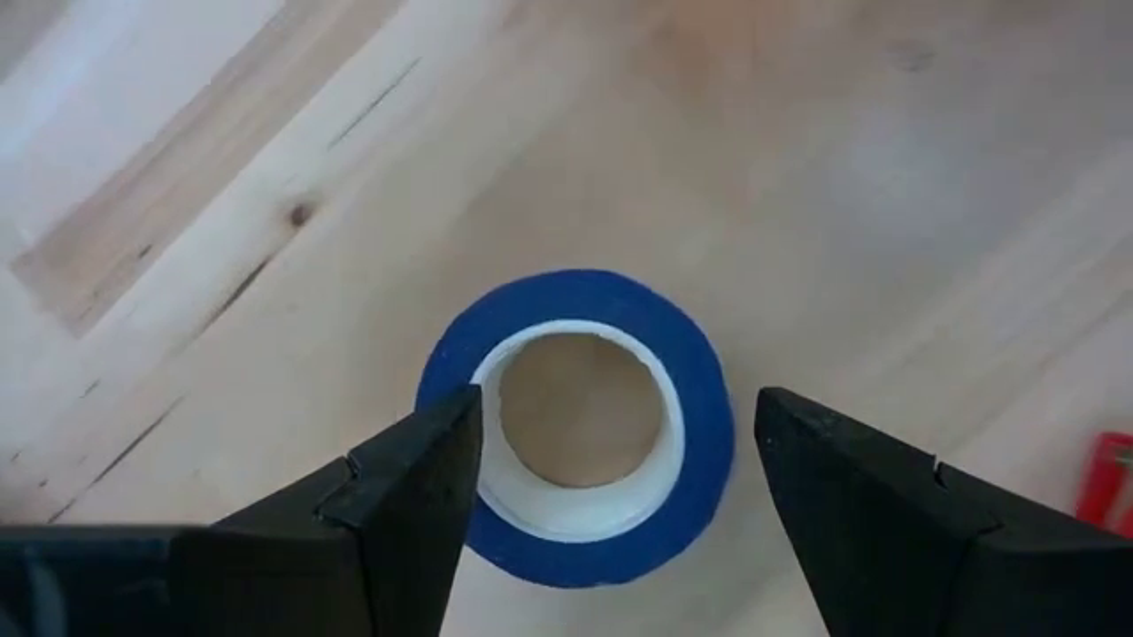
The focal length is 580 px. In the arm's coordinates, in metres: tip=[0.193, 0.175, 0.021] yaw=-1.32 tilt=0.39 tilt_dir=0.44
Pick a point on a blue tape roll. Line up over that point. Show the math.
Blue tape roll: pixel (572, 294)
Where the gripper would land: (622, 411)
Gap right in the image ≈ -0.009 m
Gap up in the image ≈ 0.024 m
Image right, in the arm's axes = (cos(yaw), sin(yaw)) = (cos(-1.32), sin(-1.32)) = (0.248, -0.969)
Image up, in the arm's axes = (-sin(yaw), cos(yaw)) = (0.969, 0.248)
Move = gap right × image right + gap up × image up = -0.009 × (0.248, -0.969) + 0.024 × (0.969, 0.248) = (0.021, 0.015) m
Target = tip + move = (0.193, 0.175) + (0.021, 0.015) = (0.214, 0.190) m
Distance to move = √(0.021² + 0.015²) = 0.026 m
Lined up before the move (within 0.02 m)? 0.026 ≥ 0.02, so no
